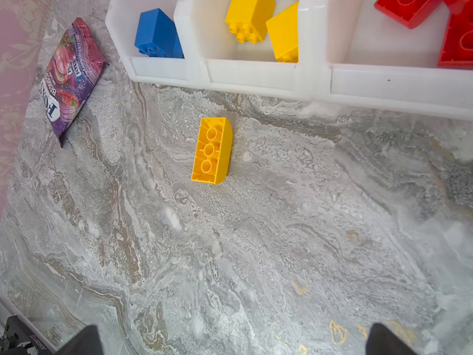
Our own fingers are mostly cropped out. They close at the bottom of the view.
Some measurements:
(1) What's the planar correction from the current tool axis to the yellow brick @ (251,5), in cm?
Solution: right 1.9 centimetres / up 11.8 centimetres
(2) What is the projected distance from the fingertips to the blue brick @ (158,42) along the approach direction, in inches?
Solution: 11.3 inches
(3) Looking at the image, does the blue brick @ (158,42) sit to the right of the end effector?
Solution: nope
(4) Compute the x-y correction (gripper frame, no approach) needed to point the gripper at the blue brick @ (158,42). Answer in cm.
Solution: left 8.5 centimetres / up 8.8 centimetres
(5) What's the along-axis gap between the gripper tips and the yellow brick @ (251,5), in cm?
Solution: 24.2 centimetres
